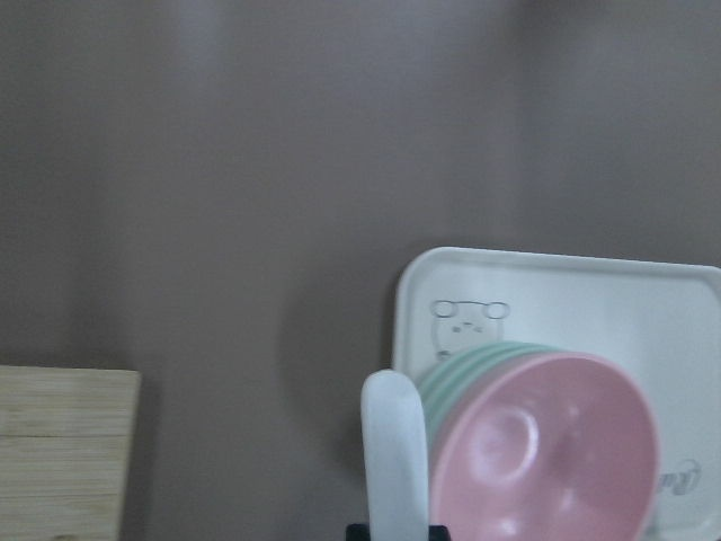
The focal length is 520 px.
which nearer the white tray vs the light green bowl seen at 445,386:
light green bowl
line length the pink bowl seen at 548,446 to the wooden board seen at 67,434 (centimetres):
28
